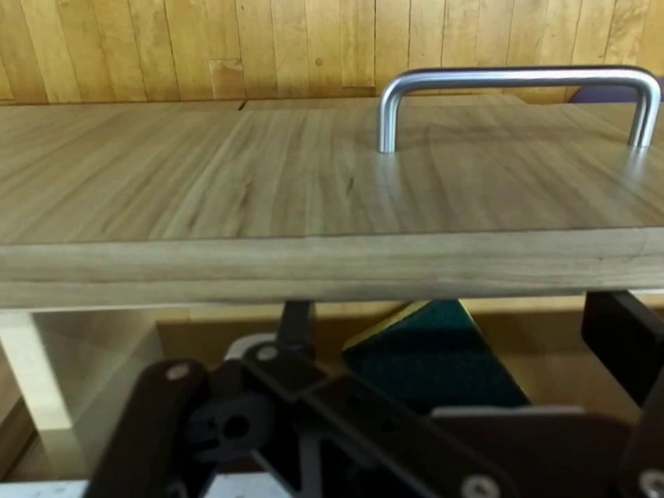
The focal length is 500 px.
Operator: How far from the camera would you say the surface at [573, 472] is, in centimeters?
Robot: Approximately 7.8 cm
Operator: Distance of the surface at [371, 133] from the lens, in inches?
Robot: Approximately 8.7 in
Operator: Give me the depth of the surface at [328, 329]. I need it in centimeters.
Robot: Approximately 27.7 cm
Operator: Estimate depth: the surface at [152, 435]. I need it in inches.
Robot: Approximately 3.5 in
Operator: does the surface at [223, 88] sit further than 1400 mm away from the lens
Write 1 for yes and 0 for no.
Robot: 0
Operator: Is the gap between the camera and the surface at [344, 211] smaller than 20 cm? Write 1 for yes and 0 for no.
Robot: 1
